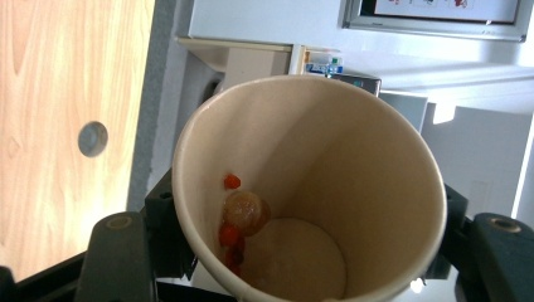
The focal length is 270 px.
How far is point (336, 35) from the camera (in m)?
1.374
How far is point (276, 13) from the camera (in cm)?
143.2
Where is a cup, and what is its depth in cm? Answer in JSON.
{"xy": [353, 156], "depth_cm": 10.5}
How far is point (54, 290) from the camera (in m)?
0.060
